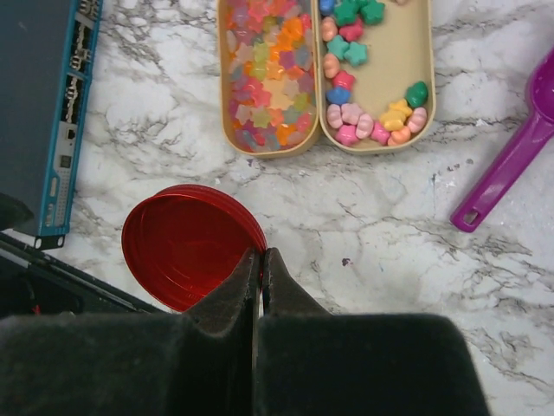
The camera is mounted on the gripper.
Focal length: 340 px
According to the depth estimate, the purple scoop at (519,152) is 27.9 cm from the camera.
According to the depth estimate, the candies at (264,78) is 37.0 cm from the camera.
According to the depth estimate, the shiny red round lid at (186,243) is 15.4 cm from the camera.
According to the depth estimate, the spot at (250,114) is 36.6 cm from the camera.
